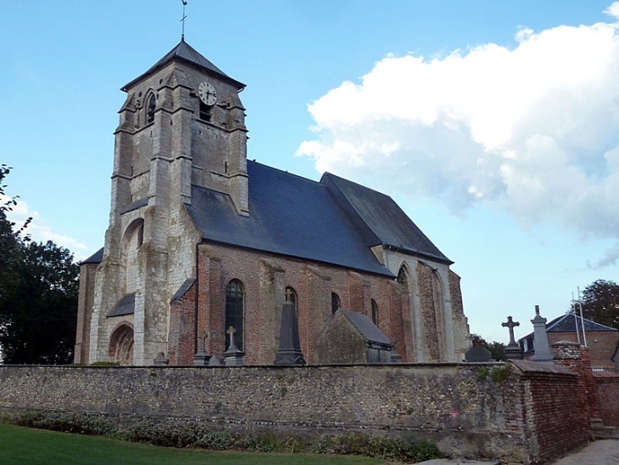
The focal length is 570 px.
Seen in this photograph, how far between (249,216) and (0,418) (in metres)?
12.8

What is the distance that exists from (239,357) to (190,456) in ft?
15.3

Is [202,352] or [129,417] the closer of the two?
[129,417]

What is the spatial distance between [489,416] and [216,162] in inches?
764

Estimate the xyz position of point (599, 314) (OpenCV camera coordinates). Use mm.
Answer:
(25090, 7138, 49106)

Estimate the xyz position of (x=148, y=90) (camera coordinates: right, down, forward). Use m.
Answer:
(-7.74, -6.80, 27.19)

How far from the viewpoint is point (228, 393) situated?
13072mm

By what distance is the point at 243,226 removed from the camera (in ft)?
81.8

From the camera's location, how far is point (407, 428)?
10850 millimetres

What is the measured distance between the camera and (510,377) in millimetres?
9943

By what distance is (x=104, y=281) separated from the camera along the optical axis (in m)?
24.4

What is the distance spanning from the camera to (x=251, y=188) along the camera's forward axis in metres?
28.2

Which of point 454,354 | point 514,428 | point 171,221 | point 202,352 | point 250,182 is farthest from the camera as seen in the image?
point 454,354

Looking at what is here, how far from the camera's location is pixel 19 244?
27.2 feet

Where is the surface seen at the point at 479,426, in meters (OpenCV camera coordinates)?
(3.04, 3.46, 10.13)

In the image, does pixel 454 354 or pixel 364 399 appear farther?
pixel 454 354

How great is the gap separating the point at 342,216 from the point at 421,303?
6.65 meters

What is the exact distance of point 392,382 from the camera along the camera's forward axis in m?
11.3

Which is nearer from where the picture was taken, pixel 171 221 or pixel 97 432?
pixel 97 432

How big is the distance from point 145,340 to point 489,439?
15.0 m

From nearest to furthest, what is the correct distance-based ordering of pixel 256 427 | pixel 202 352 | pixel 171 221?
pixel 256 427
pixel 202 352
pixel 171 221

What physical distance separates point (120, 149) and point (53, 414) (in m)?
14.0

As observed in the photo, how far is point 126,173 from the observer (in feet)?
86.5
